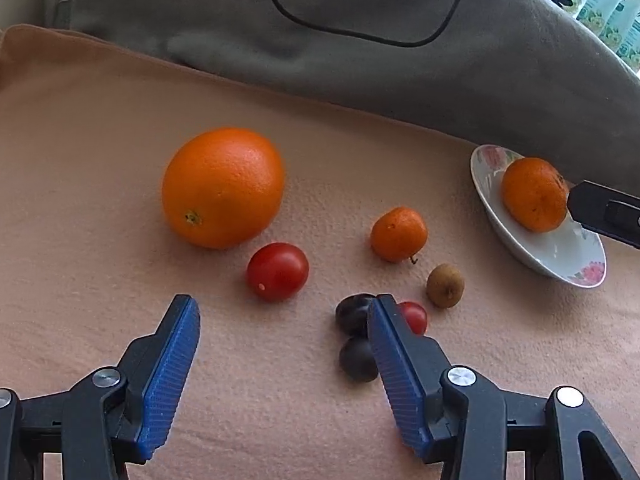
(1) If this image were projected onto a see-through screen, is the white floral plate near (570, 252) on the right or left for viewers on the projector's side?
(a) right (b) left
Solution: a
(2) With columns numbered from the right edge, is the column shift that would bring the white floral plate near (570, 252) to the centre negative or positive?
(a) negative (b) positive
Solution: b
